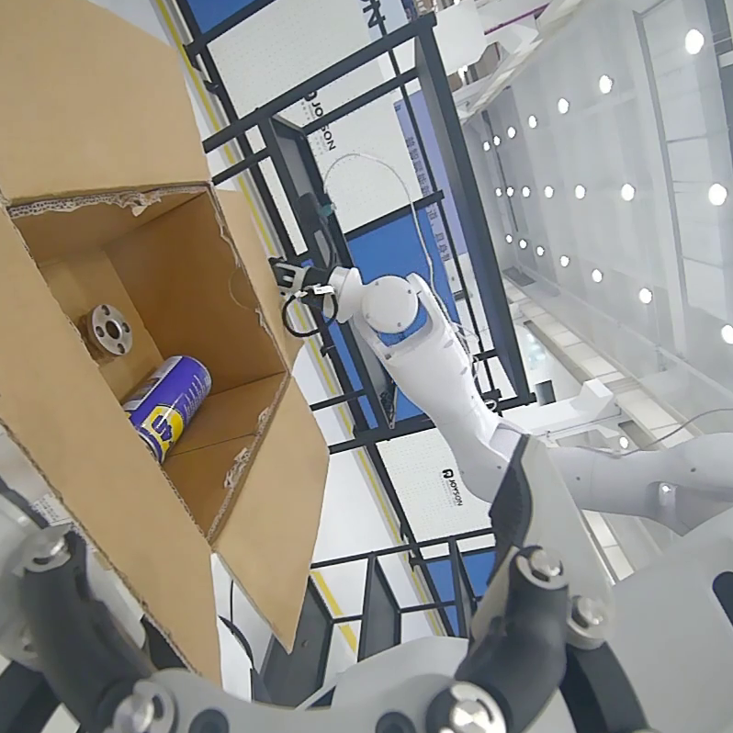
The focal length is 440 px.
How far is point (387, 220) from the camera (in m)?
2.92
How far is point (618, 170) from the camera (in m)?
4.35
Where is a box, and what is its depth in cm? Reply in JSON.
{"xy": [75, 109], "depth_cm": 26.5}
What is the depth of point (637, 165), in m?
4.11
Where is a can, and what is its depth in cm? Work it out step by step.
Location: (165, 402)
Edge pixels: (141, 385), (190, 419)
Size in the image = sqrt((190 - 141)^2 + (419 - 385)^2) = 60 px
Actual size: about 6.0 cm
Distance from the camera = focal length * actual size / size in the image = 440 * 6.0 / 60 = 44.0 cm
